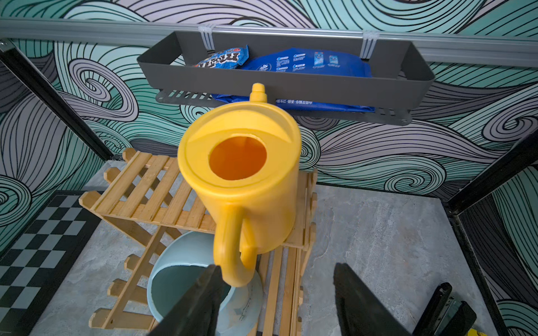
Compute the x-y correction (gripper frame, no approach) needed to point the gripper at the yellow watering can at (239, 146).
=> left: 0.030 m, then up: 0.030 m
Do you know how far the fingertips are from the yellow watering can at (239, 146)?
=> 0.097 m
